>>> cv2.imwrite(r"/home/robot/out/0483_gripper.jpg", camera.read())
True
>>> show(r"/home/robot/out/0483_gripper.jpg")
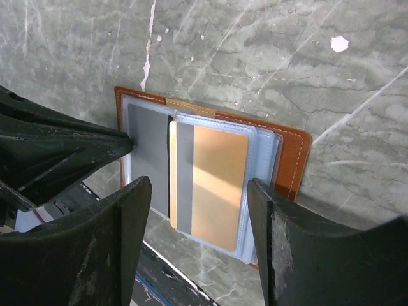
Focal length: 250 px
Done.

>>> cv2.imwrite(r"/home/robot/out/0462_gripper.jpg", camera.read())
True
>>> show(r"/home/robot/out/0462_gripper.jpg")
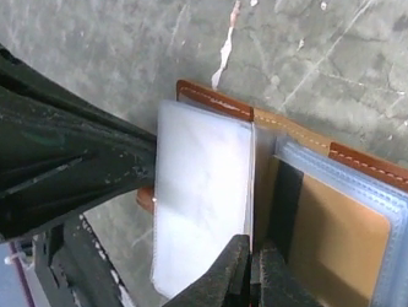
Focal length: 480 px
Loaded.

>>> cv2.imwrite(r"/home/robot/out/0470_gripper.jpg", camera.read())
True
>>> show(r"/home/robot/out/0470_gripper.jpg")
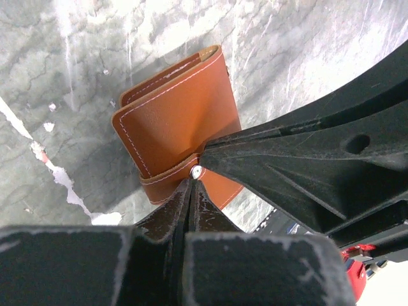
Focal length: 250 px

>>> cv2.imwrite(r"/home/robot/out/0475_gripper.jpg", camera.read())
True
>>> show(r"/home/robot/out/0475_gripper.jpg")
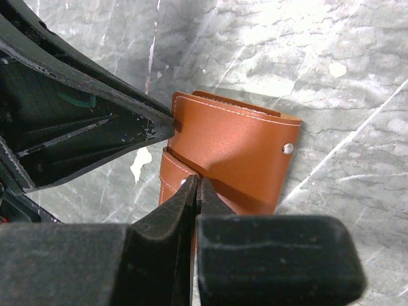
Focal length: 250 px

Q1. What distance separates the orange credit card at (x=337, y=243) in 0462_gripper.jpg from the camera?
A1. Its depth is about 130 mm.

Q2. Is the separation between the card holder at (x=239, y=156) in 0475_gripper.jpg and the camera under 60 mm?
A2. no

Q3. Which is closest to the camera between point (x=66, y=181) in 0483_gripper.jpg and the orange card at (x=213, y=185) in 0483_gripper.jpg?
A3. Should be the orange card at (x=213, y=185) in 0483_gripper.jpg.

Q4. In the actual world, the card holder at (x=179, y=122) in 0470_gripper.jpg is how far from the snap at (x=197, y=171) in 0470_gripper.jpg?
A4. roughly 32 mm

